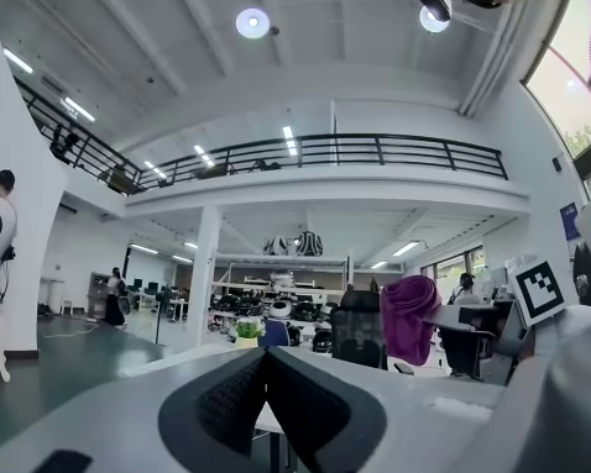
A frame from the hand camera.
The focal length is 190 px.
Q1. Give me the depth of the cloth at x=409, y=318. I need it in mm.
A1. Its depth is about 221 mm.

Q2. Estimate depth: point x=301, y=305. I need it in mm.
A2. Looks like 2428 mm.

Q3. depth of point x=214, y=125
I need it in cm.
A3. About 537.7 cm.

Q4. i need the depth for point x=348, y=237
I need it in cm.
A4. Maybe 466.1 cm.

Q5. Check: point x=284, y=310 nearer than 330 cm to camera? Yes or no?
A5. Yes

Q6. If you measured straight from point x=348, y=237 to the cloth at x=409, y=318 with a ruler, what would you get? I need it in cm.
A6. About 458.9 cm.

